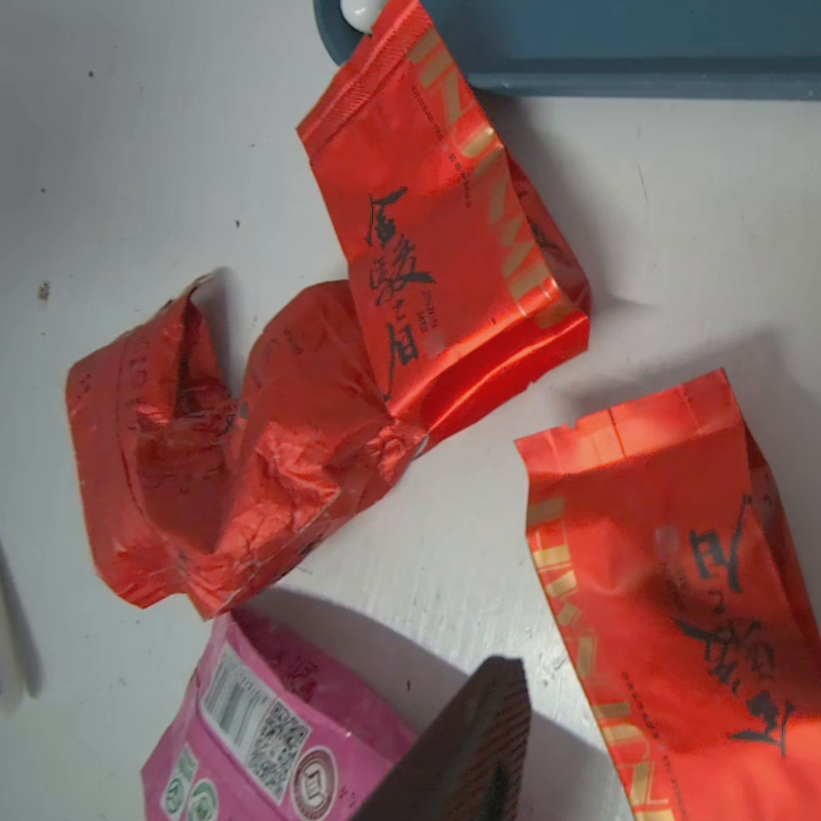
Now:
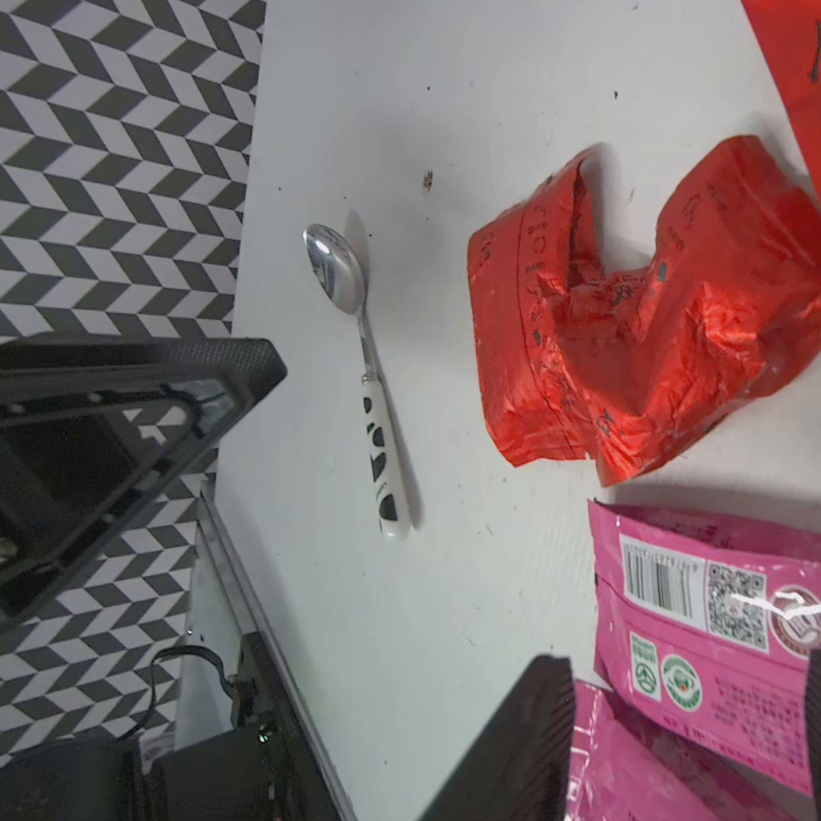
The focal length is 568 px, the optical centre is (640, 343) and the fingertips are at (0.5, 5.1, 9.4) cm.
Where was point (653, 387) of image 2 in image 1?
[225, 523]
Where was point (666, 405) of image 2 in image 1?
[240, 539]
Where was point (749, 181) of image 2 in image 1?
[332, 324]
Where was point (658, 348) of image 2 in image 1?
[234, 484]
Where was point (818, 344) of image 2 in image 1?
[403, 462]
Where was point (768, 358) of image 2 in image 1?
[343, 483]
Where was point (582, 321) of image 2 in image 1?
[178, 456]
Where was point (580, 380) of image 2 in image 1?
[158, 521]
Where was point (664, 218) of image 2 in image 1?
[250, 358]
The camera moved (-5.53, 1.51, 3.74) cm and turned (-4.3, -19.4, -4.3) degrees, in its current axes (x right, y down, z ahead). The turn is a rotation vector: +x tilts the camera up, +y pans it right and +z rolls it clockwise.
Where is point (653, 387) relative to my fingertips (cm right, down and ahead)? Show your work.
In image 1: (225, 523)
Lens distortion: small
Without the rotation = (225, 523) rotated by (4.3, 19.4, 4.3) degrees = (465, 433)
Disparity in x = 465 − 653 = -188 px
Pixels from centre = 465 − 640 = -175 px
Depth = (focal length × move right − pixels from centre × move ahead) / disparity = (568 × (-5.53) − (-175) × 3.74) / (-188) = (-3141.04 − (-654.5)) / (-188) = -2486.54 / (-188) = 13.2 cm
Right of the camera = (x − centre x) × depth / focal length = (653 − 640) × 13.2 / 568 = 0.3 cm
Down from the camera = (y − centre y) × depth / focal length = (387 − 343) × 13.2 / 568 = 1.0 cm
Offset = (right, down, depth) − fingertips = (0.3, 1.0, 13.2) − (0.5, 5.1, 9.4) = (-0.2, -4.1, 3.8) cm
Between the fingers? no
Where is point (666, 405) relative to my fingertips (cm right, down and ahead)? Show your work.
In image 1: (240, 539)
Lens distortion: small
Without the rotation = (240, 539) rotated by (4.3, 19.4, 4.3) degrees = (475, 448)
Disparity in x = 475 − 666 = -191 px
Pixels from centre = 475 − 640 = -165 px
Depth = (focal length × move right − pixels from centre × move ahead) / disparity = (568 × (-5.53) − (-165) × 3.74) / (-191) = (-3141.04 − (-617.1)) / (-191) = -2523.94 / (-191) = 13.2 cm
Right of the camera = (x − centre x) × depth / focal length = (666 − 640) × 13.2 / 568 = 0.6 cm
Down from the camera = (y − centre y) × depth / focal length = (405 − 343) × 13.2 / 568 = 1.4 cm
Offset = (right, down, depth) − fingertips = (0.6, 1.4, 13.2) − (0.5, 5.1, 9.4) = (0.1, -3.7, 3.8) cm
Between the fingers? no
